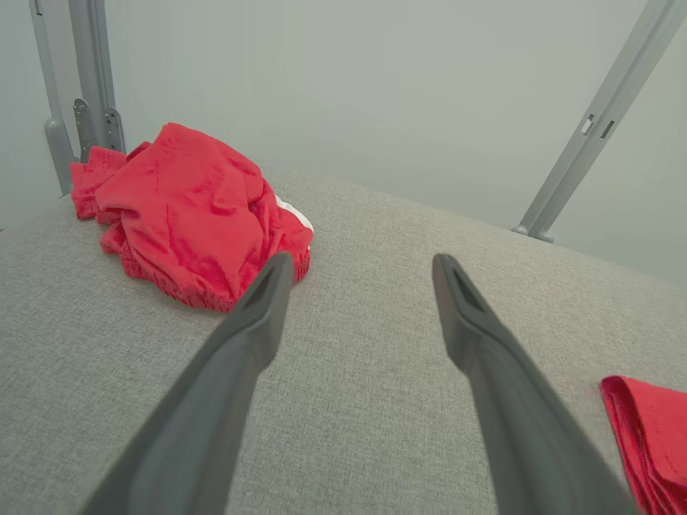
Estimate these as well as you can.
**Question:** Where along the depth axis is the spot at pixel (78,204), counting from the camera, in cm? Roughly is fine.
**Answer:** ~31 cm

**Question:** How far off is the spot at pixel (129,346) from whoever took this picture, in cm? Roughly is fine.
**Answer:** ~22 cm

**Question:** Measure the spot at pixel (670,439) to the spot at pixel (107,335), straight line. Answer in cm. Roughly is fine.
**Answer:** ~38 cm

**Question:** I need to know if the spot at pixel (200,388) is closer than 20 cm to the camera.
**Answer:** Yes

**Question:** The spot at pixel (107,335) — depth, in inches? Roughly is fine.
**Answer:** ~9 in

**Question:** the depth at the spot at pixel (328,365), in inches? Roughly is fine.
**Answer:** ~9 in

